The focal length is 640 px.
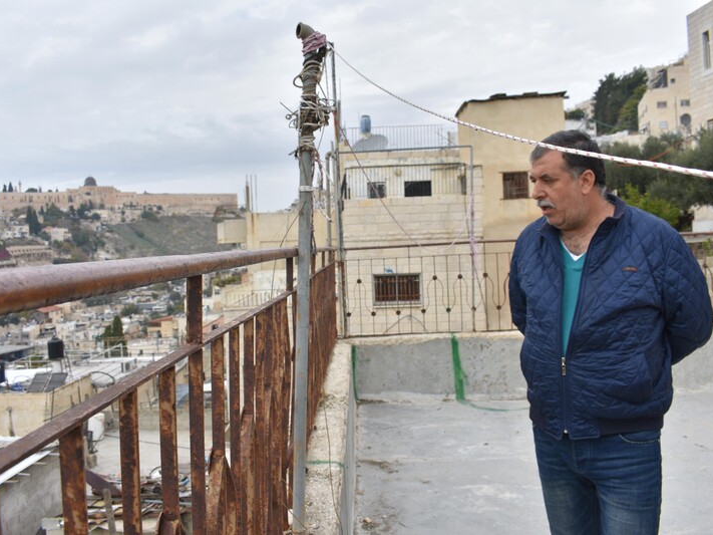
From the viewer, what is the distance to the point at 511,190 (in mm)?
18116

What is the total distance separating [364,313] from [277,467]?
1350 cm

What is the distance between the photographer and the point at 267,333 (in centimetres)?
213

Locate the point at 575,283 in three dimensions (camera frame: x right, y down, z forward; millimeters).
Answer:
(770, 56, 2259)

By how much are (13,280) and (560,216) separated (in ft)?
6.43

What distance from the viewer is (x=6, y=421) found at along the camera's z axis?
964 cm

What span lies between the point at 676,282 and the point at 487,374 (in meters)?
4.47

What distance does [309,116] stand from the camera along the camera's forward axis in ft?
7.32

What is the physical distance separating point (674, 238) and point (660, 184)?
2821cm

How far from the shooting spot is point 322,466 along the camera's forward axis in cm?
307

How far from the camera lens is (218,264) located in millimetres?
1483

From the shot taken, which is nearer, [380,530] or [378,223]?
[380,530]

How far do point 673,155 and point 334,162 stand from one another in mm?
31209

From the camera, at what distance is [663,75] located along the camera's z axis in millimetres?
68707

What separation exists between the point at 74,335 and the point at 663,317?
14.3 metres

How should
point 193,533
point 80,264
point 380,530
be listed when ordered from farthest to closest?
point 380,530 > point 193,533 > point 80,264

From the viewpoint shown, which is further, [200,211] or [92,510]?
[200,211]

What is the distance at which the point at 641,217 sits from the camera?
2209 mm

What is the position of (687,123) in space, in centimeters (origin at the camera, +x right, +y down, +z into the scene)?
(2866, -1242, 5569)

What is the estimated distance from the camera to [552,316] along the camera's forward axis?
87.7 inches

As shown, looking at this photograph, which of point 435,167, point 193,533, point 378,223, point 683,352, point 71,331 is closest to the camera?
point 193,533

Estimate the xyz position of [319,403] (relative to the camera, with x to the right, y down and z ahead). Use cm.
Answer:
(-23, 85, 400)
